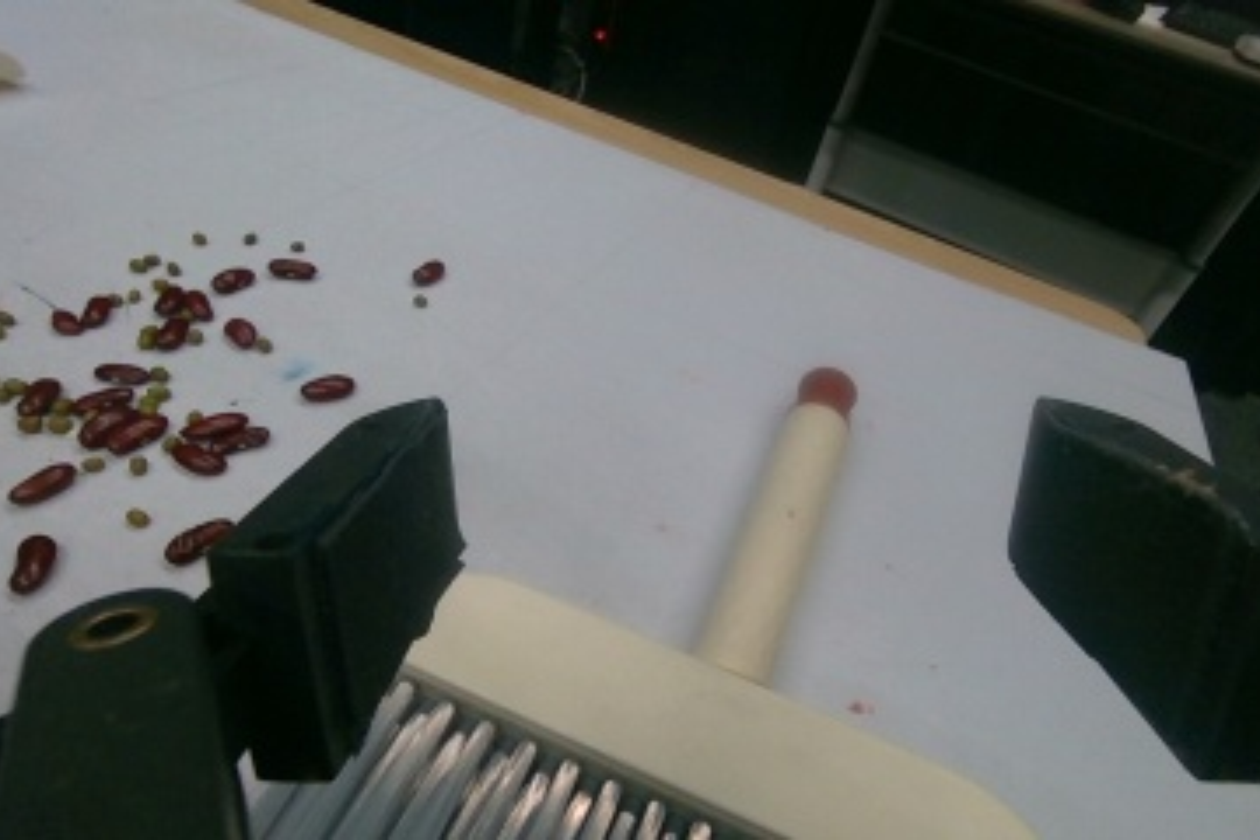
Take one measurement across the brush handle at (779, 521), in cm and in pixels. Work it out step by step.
True size ≈ 2.2 cm
Edge pixels: (751, 511), (817, 534)
Size in the image = √((817 - 751)² + (534 - 511)²) = 70 px
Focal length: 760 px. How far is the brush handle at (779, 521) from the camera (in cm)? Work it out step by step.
Depth = focal length × true size / size in the image = 760 × 2.2 / 70 = 23.9 cm
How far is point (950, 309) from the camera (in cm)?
39.1
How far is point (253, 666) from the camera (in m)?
0.066
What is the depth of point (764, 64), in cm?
167.1
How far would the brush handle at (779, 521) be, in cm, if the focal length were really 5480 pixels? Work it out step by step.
Depth = focal length × true size / size in the image = 5480 × 2.2 / 70 = 172.2 cm
